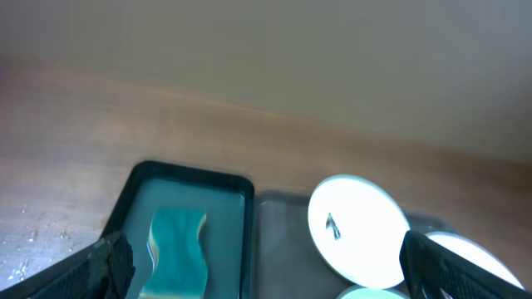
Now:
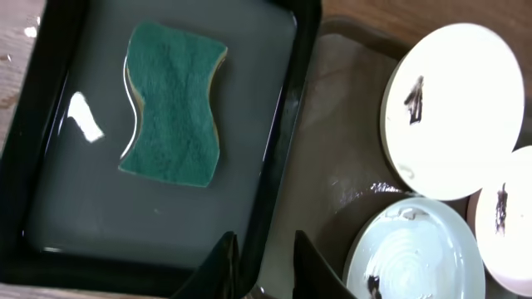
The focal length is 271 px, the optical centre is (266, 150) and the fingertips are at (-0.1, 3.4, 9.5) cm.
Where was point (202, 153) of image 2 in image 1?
[196, 273]
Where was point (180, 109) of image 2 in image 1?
[181, 249]
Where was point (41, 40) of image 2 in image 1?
[116, 207]
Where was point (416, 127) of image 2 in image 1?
[340, 241]
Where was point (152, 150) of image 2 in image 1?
[164, 275]
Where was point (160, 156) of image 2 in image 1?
[170, 278]
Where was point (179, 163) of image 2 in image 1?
[182, 281]
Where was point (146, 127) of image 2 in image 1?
[161, 261]
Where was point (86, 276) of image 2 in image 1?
out of view
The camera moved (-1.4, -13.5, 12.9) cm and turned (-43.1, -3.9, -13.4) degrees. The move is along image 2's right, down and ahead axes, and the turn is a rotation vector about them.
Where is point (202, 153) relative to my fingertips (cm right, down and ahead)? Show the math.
Match in image 1: (196, 273)
Lens distortion: small
Without the rotation = (196, 273) rotated by (43.1, 3.9, 13.4) degrees = (216, 43)
Disparity in y = 43 − 153 = -110 px
Pixels from centre = 43 − 150 = -107 px
Depth = (focal length × move down − pixels from centre × move ahead) ÷ disparity = (271 × (-13.5) − (-107) × 12.9) ÷ (-110) = (-3658.5 − (-1380.3)) ÷ (-110) = -2278.2 ÷ (-110) = 20.7 cm
Right of the camera = (x − centre x) × depth ÷ focal length = (202 − 266) × 20.7 ÷ 271 = -4.9 cm
Down from the camera = (y − centre y) × depth ÷ focal length = (153 − 150) × 20.7 ÷ 271 = 0.2 cm
Offset = (right, down, depth) − fingertips = (-4.9, 0.2, 20.7) − (-0.1, 3.4, 9.5) = (-4.8, -3.2, 11.2) cm
Would closing now pinch that exact spot? no
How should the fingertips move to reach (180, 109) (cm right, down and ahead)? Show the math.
Match in image 1: (181, 249)
Lens distortion: small
Without the rotation = (181, 249) rotated by (43.1, 3.9, 13.4) degrees = (202, 15)
Disparity in y = 15 − 109 = -94 px
Pixels from centre = 15 − 150 = -135 px
Depth = (focal length × move down − pixels from centre × move ahead) ÷ disparity = (271 × (-13.5) − (-135) × 12.9) ÷ (-94) = (-3658.5 − (-1741.5)) ÷ (-94) = -1917 ÷ (-94) = 20.4 cm
Right of the camera = (x − centre x) × depth ÷ focal length = (180 − 266) × 20.4 ÷ 271 = -6.5 cm
Down from the camera = (y − centre y) × depth ÷ focal length = (109 − 150) × 20.4 ÷ 271 = -3.1 cm
Offset = (right, down, depth) − fingertips = (-6.5, -3.1, 20.4) − (-0.1, 3.4, 9.5) = (-6.4, -6.5, 10.9) cm
Would closing now pinch that exact spot? no
